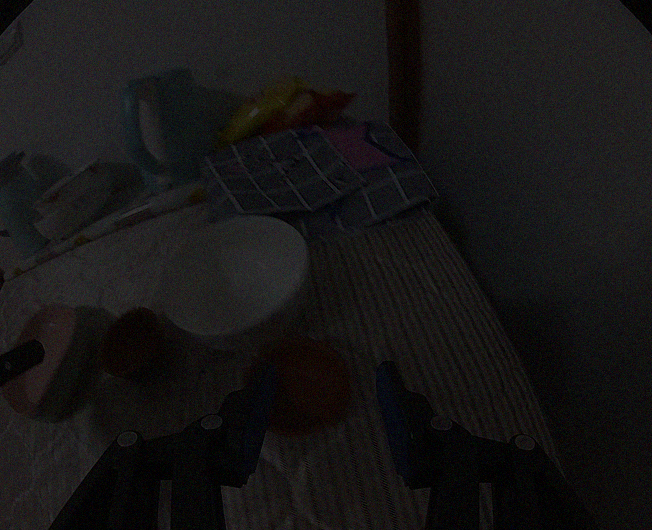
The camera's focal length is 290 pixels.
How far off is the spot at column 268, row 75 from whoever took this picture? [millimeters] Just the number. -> 459
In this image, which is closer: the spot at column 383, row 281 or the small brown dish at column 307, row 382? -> small brown dish at column 307, row 382
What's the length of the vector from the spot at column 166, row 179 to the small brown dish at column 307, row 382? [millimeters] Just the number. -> 373
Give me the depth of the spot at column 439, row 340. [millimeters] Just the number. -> 217
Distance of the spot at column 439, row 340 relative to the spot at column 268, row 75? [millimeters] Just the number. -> 529
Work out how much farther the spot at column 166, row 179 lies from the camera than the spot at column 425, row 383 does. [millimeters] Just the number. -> 192
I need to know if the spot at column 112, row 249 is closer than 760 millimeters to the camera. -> Yes
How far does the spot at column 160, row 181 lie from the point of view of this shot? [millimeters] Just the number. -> 386
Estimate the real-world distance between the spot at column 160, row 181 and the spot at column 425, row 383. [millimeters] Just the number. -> 444
